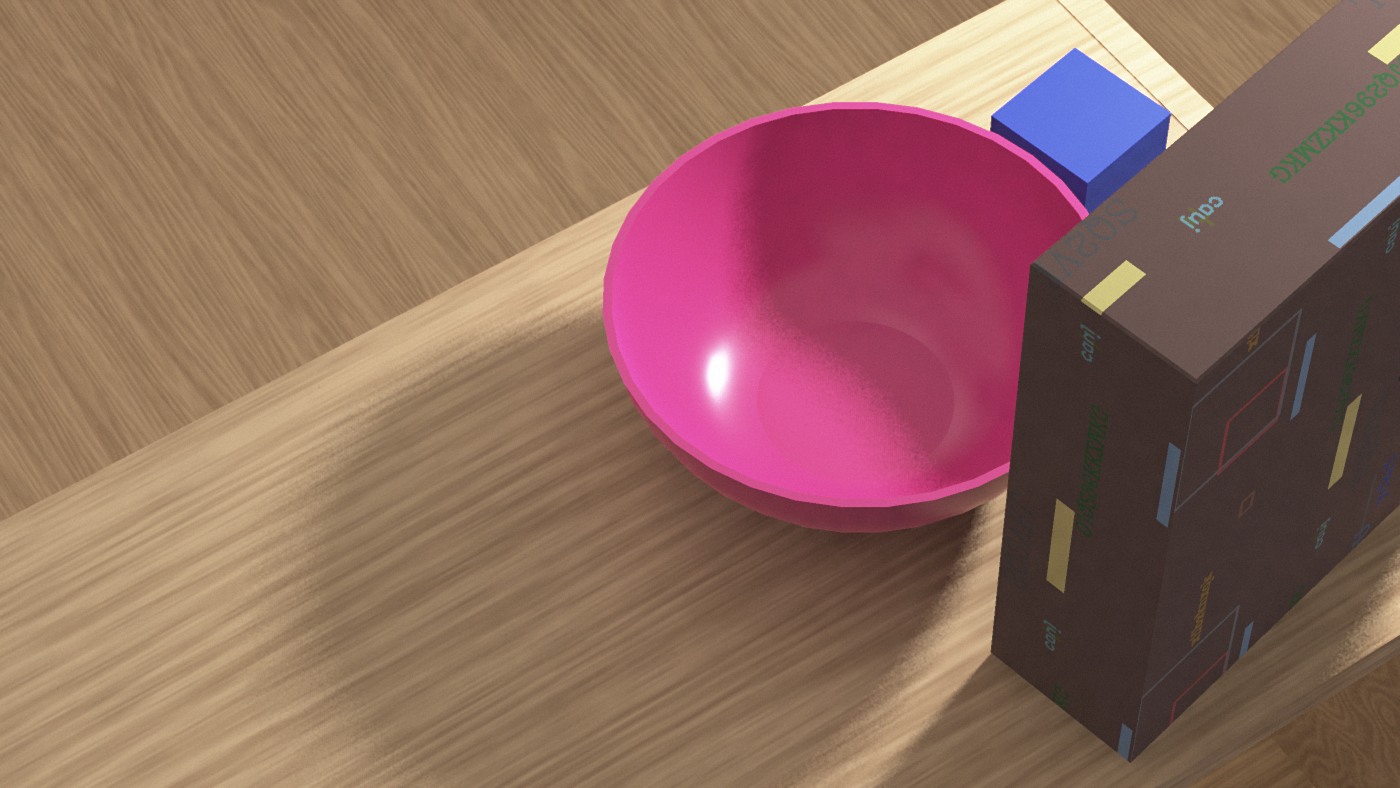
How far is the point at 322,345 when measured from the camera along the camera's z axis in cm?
277.5

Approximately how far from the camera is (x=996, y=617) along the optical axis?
1.027 m

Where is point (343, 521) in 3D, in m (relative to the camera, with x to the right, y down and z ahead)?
(-0.115, 0.041, 1.079)

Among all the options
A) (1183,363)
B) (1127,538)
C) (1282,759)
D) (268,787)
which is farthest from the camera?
(1282,759)

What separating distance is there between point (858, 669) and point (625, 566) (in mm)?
83

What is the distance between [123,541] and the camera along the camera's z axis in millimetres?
1075

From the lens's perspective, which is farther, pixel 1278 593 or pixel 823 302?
pixel 823 302

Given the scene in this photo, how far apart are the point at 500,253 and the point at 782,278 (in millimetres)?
1723

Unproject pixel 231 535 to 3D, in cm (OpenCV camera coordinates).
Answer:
(-15.1, 4.6, 107.6)

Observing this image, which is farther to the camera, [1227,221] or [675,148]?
[675,148]

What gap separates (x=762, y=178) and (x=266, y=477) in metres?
0.191

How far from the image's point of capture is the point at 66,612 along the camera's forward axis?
1.060 metres

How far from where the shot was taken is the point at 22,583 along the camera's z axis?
1066 mm

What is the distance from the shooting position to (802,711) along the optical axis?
3.392ft

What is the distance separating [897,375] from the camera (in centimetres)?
110.5

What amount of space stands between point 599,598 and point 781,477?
7.2 centimetres

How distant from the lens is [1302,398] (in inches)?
36.87

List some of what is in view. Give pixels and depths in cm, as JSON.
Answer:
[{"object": "bowl", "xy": [836, 310], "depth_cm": 112.0}]
